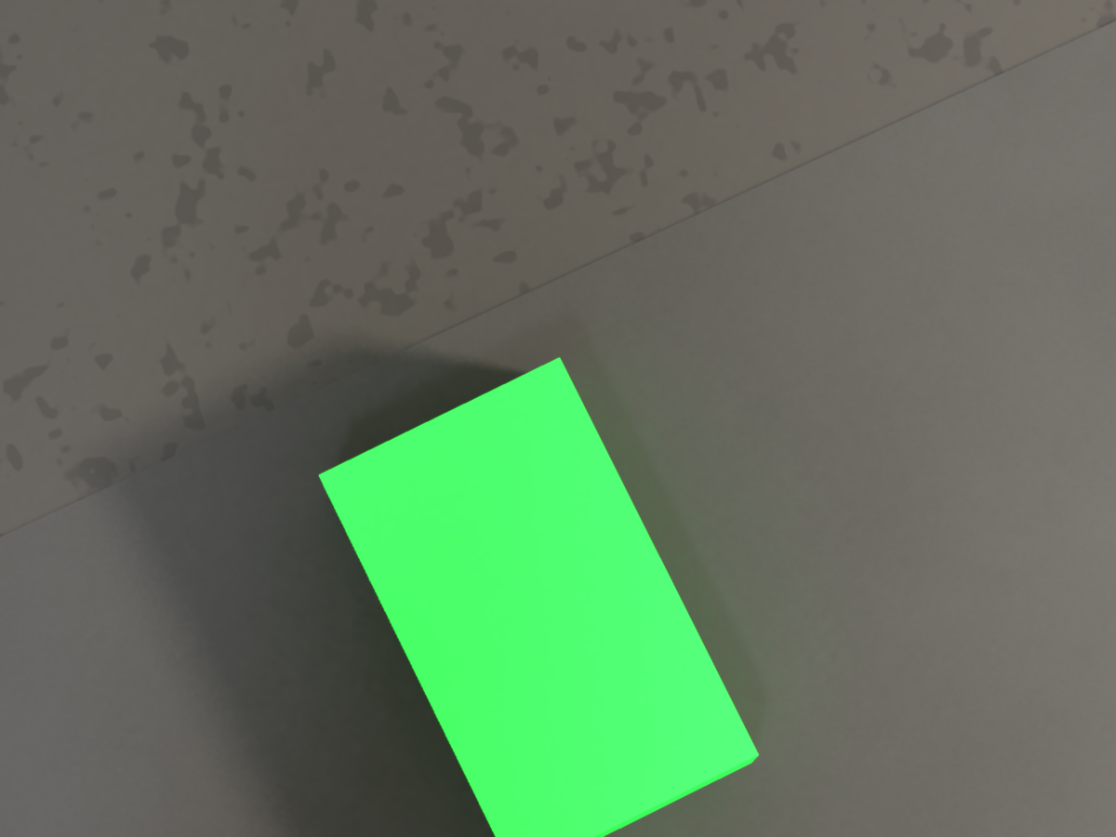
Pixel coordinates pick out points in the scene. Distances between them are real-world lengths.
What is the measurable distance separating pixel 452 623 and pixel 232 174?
86 millimetres

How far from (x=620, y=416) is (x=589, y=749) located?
59mm

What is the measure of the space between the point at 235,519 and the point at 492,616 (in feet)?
0.162

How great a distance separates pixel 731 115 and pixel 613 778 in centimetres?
11.2

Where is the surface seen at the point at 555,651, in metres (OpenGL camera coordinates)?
(0.000, -0.036, -0.584)

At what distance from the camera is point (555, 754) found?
0.581 meters

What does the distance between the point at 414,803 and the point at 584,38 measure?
0.414 ft

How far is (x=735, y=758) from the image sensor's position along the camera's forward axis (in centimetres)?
58.1

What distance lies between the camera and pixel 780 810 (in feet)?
1.973

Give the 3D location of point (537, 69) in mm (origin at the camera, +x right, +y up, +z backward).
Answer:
(-3, 57, -619)

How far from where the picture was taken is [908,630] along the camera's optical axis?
0.605 m

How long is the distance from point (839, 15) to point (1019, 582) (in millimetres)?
96

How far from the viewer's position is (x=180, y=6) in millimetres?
620

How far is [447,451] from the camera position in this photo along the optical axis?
0.588 metres

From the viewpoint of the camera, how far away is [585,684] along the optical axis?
583mm

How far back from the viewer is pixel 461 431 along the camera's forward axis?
58.9 centimetres

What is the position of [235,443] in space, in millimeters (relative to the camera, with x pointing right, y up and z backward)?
(-51, -4, -610)

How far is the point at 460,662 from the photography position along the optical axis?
0.583m
